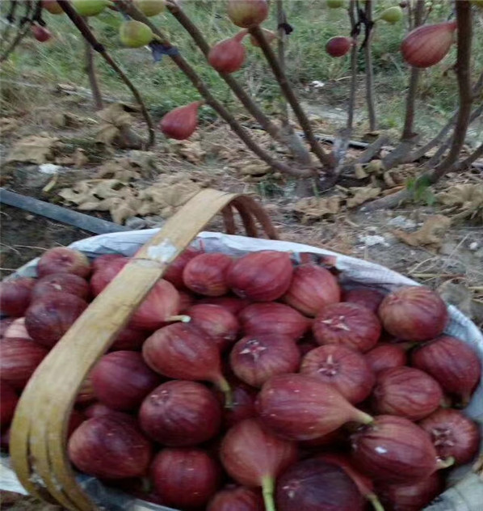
**Question:** I'm about to grab the curved wooden basket handle. How wide is it? In centimeters, please.
**Answer:** Approximately 3 centimetres.

**Question:** How do the bare woody branch seen at (291,96) and the curved wooden basket handle compare, which is closer to the camera?
**Answer:** Looks like the curved wooden basket handle.

